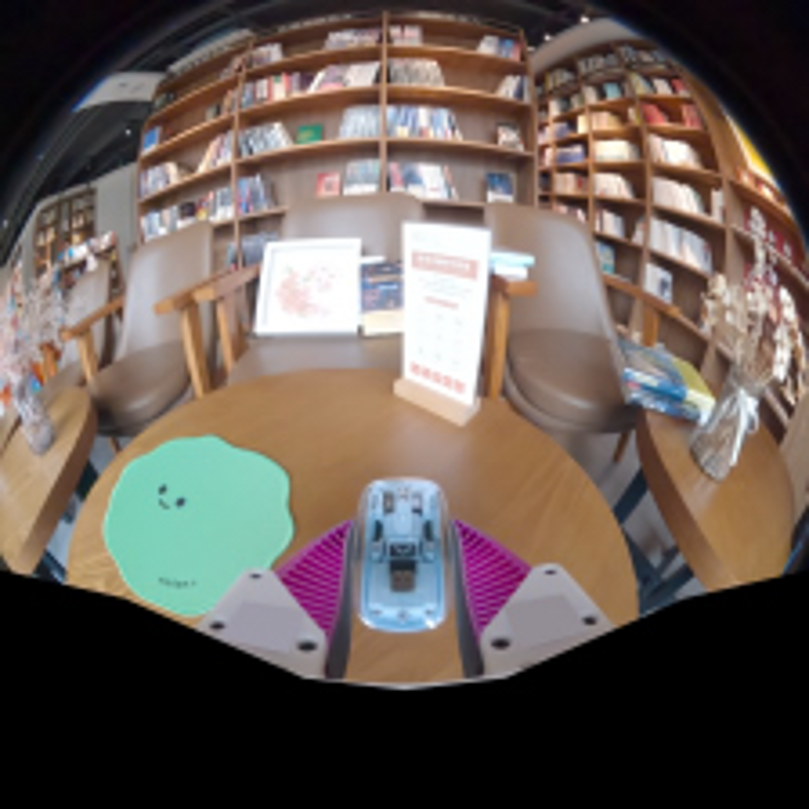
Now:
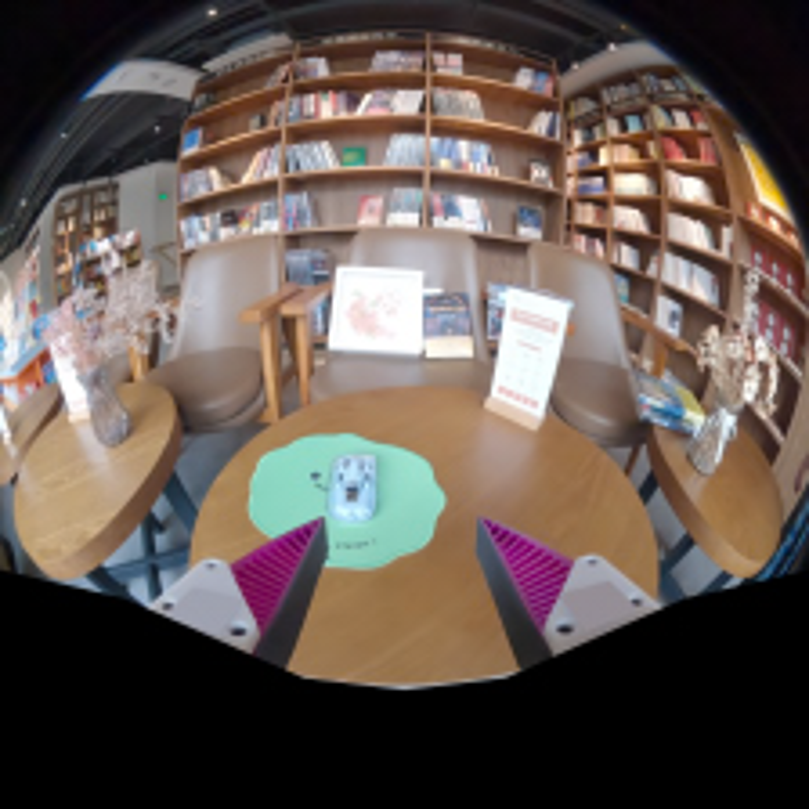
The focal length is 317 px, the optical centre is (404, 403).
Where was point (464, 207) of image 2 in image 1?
[425, 175]
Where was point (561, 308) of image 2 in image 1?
[481, 243]
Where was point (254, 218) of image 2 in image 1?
[211, 207]
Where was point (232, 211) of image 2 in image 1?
[190, 202]
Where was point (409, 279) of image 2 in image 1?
[345, 249]
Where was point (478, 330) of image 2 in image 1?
hidden
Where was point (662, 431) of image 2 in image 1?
[657, 417]
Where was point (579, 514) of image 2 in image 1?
hidden
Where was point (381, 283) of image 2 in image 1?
[313, 256]
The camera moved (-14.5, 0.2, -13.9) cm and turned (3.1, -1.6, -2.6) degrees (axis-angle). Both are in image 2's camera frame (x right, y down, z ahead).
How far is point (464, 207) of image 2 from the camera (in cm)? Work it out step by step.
Match in image 1: (425, 175)
Lens distortion: too large to triangulate
Estimated depth ≈ 160.8 cm
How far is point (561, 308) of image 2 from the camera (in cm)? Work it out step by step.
Match in image 1: (481, 243)
Lens distortion: too large to triangulate
Estimated depth ≈ 41.3 cm
